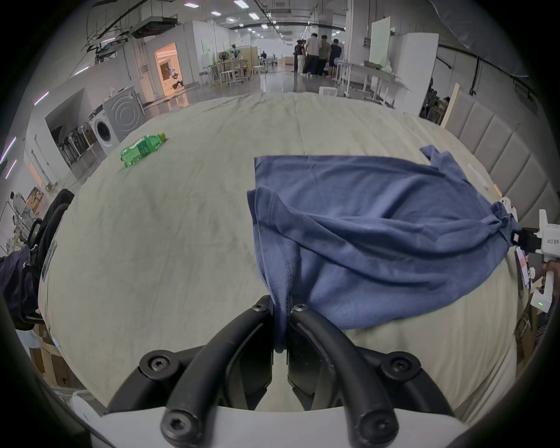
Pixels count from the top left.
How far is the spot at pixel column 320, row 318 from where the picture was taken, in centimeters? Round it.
about 8 centimeters

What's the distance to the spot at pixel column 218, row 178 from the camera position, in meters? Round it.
about 0.27 meters

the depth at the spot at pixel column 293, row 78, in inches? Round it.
about 142 inches

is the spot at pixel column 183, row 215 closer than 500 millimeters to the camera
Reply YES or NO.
YES

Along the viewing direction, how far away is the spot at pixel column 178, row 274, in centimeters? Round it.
about 18 centimeters

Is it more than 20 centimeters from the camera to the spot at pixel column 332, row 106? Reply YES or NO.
YES

